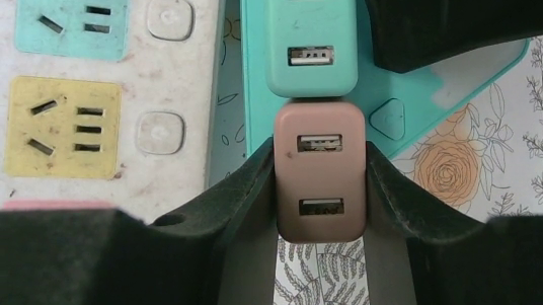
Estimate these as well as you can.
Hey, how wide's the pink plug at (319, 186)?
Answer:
2.5 centimeters
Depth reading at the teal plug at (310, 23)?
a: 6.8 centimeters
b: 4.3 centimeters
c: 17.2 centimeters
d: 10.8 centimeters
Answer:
d
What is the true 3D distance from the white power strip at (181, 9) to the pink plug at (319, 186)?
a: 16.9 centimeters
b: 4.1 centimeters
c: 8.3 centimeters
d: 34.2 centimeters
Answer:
c
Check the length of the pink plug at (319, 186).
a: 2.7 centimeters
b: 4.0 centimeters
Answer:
b
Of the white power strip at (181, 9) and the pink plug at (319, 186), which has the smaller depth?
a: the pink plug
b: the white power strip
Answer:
a
